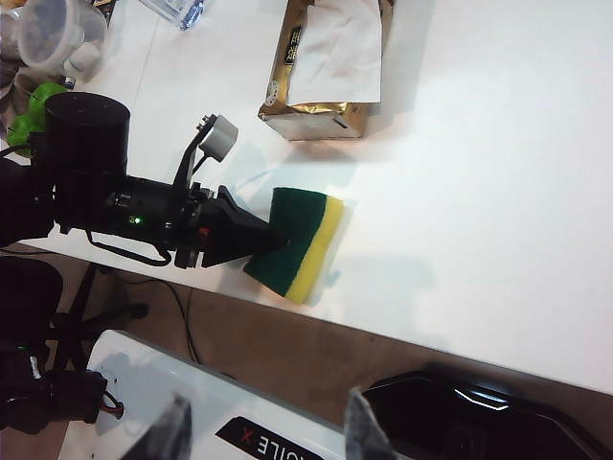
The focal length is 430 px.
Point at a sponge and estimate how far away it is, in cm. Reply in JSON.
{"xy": [299, 244], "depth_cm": 40.5}
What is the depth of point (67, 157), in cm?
33.4
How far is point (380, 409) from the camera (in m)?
1.079
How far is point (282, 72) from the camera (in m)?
0.415
